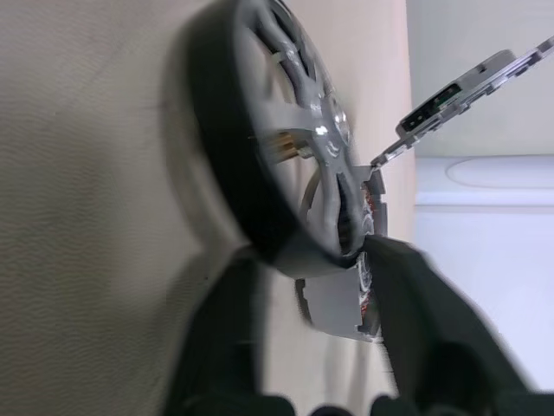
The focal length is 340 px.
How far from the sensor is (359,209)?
144 mm

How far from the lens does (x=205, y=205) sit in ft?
0.318

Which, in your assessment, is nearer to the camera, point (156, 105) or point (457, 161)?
point (156, 105)

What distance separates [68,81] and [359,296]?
128 mm

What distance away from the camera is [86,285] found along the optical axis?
0.066 metres

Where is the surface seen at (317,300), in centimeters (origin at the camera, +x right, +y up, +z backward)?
(1.8, -4.1, -15.7)

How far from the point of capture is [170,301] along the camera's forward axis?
0.086 metres

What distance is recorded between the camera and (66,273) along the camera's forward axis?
6.2cm

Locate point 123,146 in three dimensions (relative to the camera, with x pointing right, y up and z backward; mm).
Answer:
(-33, 14, -73)

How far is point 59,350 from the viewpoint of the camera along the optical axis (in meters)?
0.061

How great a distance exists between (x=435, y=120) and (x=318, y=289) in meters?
0.096

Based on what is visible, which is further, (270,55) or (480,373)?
(270,55)

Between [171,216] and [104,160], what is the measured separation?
0.89 inches

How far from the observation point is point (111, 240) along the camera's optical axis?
70mm

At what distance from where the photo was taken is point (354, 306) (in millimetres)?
150

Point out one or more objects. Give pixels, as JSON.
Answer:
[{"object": "spoked rotor", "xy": [286, 173]}]

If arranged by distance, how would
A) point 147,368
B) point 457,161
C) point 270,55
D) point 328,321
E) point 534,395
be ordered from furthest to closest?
point 457,161, point 328,321, point 270,55, point 147,368, point 534,395
